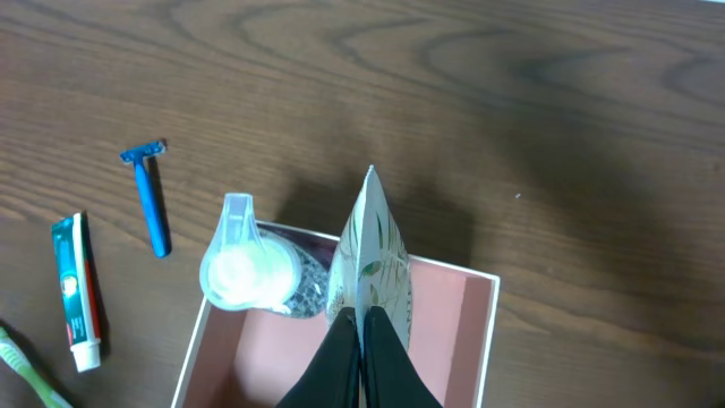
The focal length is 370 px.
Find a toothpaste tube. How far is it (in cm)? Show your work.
Position in the image: (71, 256)
Edge pixels: (67, 218), (87, 369)
Size in pixels = √((87 - 67)² + (369 - 218)²) = 152 px
Physical size ≈ 14.4 cm
Distance = focal length × physical size / size in pixels = 370 × 14.4 / 152 = 35.1 cm
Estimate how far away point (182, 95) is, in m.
0.382
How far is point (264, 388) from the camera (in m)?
0.322
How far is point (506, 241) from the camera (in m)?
0.334
